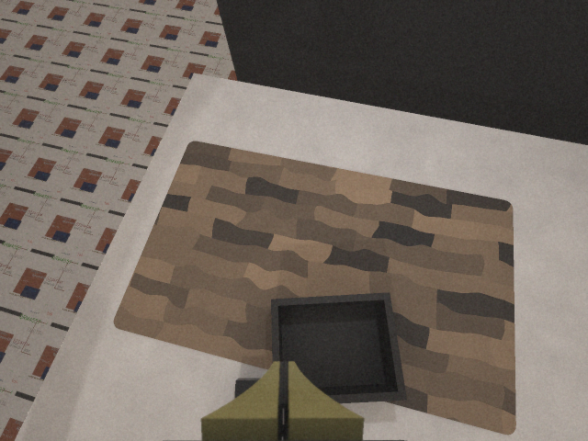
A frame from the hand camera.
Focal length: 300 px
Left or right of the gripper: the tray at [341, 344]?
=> Right.
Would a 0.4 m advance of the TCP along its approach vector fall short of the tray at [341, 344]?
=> No.
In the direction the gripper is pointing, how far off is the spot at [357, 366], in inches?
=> 6.9 in.
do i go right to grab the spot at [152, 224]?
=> No.
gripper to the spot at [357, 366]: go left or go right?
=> Right.
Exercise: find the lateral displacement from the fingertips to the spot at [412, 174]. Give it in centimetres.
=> 18.1 cm to the right.
